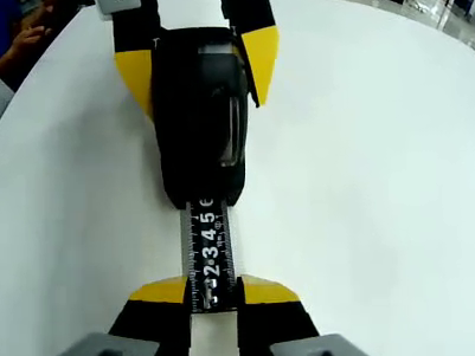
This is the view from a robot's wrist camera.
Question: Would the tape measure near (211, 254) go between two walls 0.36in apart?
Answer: no

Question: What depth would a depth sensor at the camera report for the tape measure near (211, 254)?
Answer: 5in

